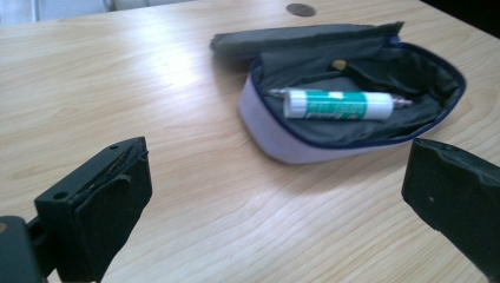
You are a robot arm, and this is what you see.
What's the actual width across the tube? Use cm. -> 2.4
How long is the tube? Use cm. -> 10.0
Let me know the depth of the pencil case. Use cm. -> 18.7
